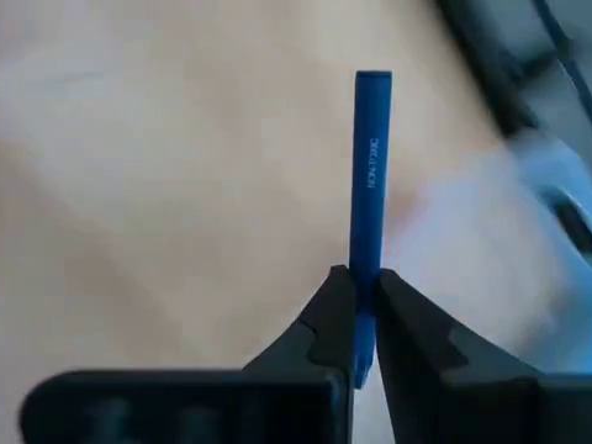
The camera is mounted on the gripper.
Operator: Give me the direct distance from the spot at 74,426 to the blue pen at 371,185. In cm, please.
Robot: My estimate is 7.0 centimeters.
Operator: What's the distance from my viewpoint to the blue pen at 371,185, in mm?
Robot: Depth: 89 millimeters.
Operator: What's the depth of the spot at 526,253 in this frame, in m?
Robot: About 0.297 meters.
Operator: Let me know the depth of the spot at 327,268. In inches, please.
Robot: About 9.5 inches from the camera.
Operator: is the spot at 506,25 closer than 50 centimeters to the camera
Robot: yes
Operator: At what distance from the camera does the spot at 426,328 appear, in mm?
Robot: I'd estimate 70 millimeters.
